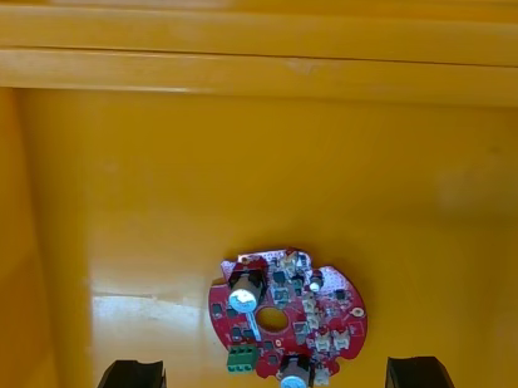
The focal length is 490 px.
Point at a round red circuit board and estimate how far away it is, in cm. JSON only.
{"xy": [286, 320], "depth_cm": 28.6}
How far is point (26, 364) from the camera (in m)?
0.278
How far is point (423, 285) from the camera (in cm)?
28.6
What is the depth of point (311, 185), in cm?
26.6
